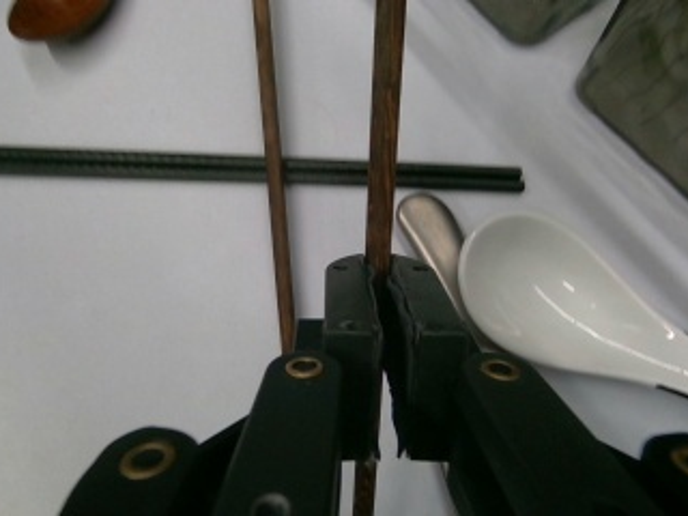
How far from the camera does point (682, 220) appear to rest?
0.157 m

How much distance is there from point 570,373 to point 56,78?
235mm

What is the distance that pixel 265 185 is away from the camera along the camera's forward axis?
0.176 m

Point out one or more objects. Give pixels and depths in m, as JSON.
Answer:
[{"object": "white ceramic soup spoon", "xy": [583, 312], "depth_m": 0.140}, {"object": "metal spoon handle", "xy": [433, 226], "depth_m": 0.159}]

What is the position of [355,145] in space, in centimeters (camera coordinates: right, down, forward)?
(0.4, -4.3, 17.7)

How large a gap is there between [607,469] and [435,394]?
1.05 inches

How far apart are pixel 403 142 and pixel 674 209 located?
0.306 ft

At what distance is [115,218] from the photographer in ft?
0.587

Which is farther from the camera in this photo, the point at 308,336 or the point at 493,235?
the point at 493,235

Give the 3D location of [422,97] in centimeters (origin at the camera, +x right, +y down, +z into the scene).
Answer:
(3.0, -6.1, 17.9)

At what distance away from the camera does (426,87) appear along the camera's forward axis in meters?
0.180

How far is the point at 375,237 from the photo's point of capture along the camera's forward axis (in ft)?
0.306

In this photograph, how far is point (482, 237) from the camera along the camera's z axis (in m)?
0.141

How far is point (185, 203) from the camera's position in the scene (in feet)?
0.582

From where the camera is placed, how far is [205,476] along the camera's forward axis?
58 millimetres

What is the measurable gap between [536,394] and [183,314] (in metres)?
0.131

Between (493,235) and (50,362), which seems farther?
(50,362)

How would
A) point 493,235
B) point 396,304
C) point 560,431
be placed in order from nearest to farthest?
point 560,431 → point 396,304 → point 493,235
